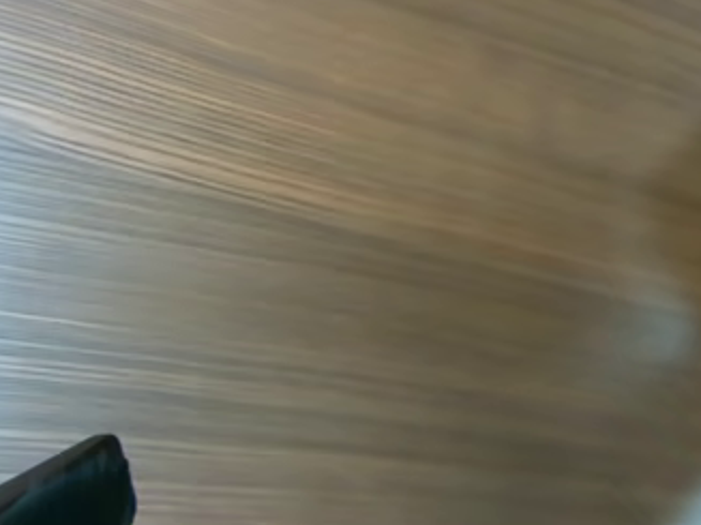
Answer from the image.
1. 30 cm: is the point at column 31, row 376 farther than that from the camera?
no
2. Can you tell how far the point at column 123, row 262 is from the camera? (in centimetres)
25.4 cm
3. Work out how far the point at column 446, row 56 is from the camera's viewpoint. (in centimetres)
29.7 cm
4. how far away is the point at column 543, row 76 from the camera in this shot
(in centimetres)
30.6 cm
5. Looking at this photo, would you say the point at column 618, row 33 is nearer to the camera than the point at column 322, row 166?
no
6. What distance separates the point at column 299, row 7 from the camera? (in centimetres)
28.6 cm
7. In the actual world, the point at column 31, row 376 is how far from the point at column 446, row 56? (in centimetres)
19.6 cm
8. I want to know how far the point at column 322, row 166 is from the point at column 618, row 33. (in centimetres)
16.6 cm
